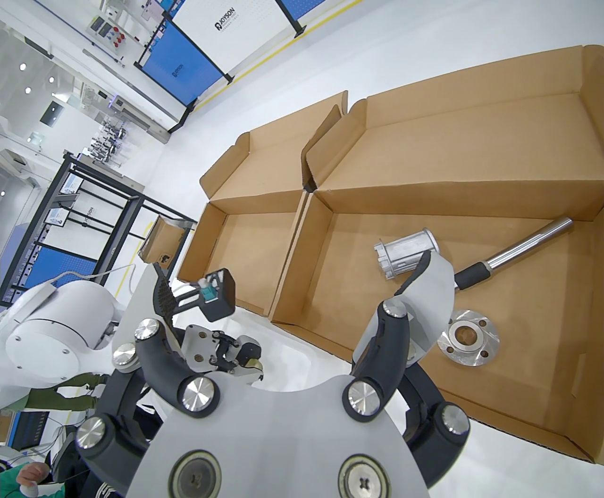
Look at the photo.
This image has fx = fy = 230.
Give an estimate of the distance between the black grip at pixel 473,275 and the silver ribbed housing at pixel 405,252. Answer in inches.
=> 2.9in
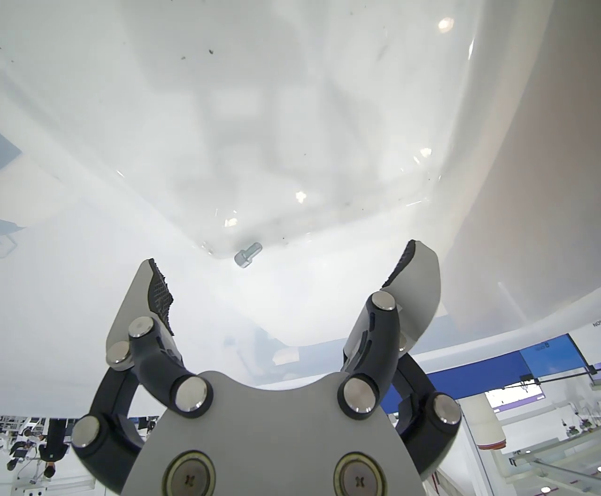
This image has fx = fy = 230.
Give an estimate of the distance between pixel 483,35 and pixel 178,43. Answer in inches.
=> 4.5in
